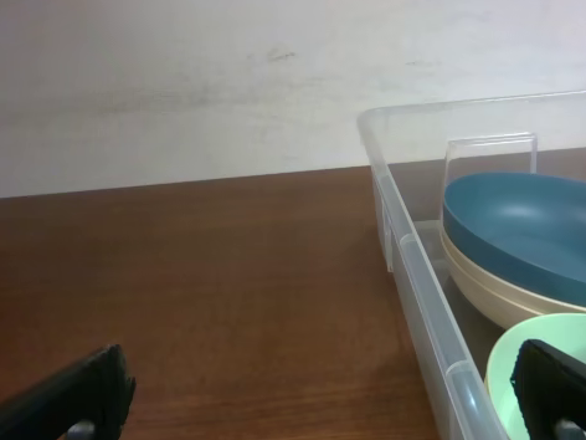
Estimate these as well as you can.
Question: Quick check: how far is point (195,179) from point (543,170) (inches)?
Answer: It comes to 19.0 inches.

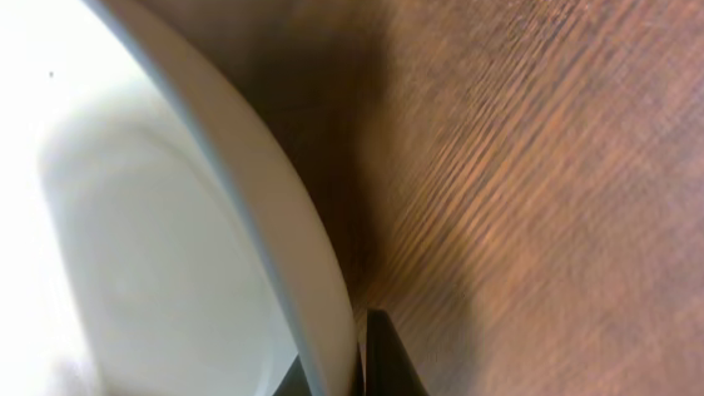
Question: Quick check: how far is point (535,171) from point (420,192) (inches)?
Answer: It comes to 1.2 inches.

